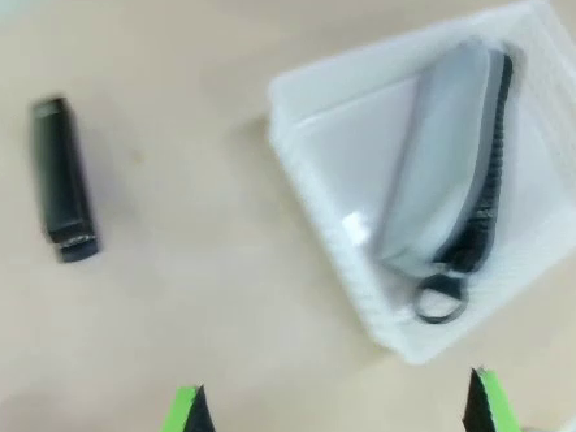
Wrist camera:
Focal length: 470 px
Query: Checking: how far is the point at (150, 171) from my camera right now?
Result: 0.355 metres
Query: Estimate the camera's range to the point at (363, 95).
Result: 0.398 metres
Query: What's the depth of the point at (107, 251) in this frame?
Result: 0.337 metres
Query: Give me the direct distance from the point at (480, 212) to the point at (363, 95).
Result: 0.143 metres
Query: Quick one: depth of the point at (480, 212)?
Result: 0.335 metres
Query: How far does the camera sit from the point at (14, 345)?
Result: 0.307 metres
